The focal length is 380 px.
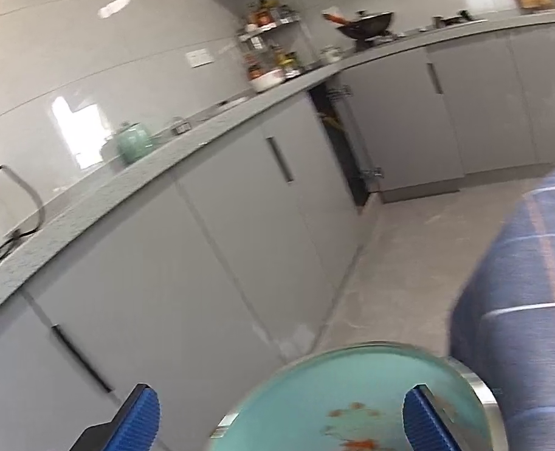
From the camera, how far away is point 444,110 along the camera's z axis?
1.57 m

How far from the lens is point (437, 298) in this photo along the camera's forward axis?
116.1 cm

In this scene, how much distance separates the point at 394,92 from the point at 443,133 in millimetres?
295

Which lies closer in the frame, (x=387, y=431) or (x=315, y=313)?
(x=387, y=431)

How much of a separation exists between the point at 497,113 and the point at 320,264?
1.11m

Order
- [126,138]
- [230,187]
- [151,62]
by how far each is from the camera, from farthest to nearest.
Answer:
[151,62], [126,138], [230,187]

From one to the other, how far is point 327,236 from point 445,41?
104.5 centimetres

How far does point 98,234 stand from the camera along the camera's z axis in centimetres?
58.7

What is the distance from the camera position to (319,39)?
6.978 feet

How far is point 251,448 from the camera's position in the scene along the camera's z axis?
0.927 feet

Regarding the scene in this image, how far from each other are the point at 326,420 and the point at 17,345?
0.44m

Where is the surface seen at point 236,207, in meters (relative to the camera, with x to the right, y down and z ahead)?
(-0.100, -0.045, 0.910)

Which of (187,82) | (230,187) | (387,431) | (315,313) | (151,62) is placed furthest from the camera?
(187,82)

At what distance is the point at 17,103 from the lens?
3.236 ft

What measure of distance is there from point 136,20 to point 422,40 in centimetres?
126.4

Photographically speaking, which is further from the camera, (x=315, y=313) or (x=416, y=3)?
(x=416, y=3)

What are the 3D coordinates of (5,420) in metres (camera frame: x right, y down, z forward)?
(-0.395, 0.256, 0.376)

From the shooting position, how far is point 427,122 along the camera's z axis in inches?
64.16

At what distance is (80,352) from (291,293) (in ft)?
2.11

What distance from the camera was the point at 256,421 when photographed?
0.29 metres

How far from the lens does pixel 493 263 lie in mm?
290

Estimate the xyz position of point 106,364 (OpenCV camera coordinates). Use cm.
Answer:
(-28.7, 22.1, 54.7)

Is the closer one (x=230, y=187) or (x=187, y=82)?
(x=230, y=187)
